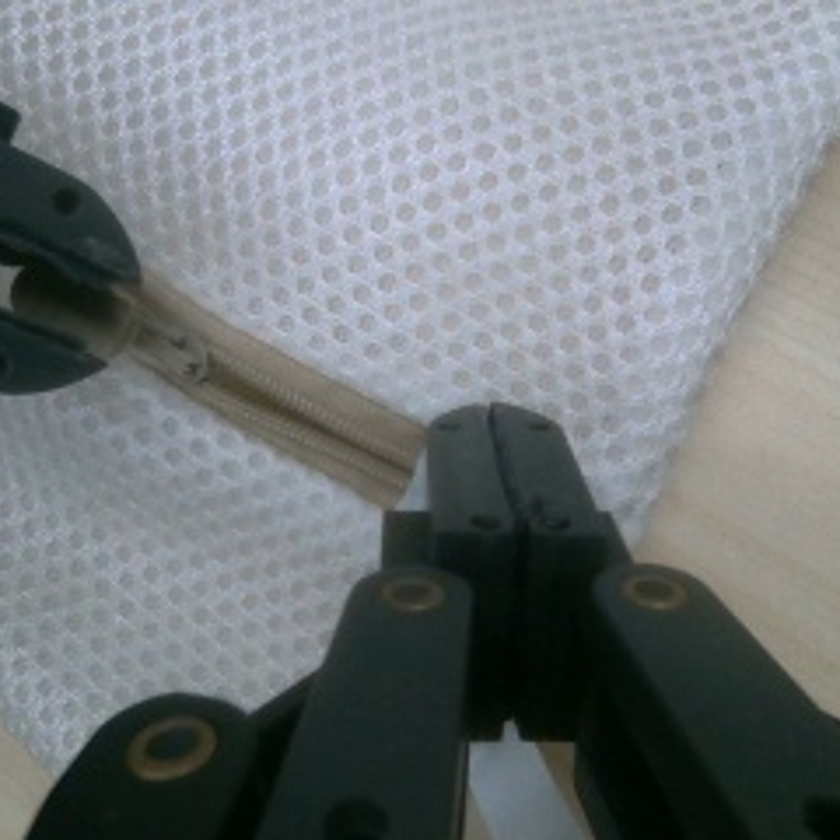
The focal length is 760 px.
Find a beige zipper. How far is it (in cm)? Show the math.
Position in the image: (148, 327)
Opposite edges: (203, 400), (240, 332)
Apparent size = sqrt((240 - 203)**2 + (400 - 332)**2) = 77 px
Physical size ~ 1.2 cm
Distance from the camera = focal length * physical size / apparent size = 760 * 1.2 / 77 = 11.8 cm
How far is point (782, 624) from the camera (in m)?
0.106
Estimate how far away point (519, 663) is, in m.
0.072
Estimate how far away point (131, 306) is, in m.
0.119
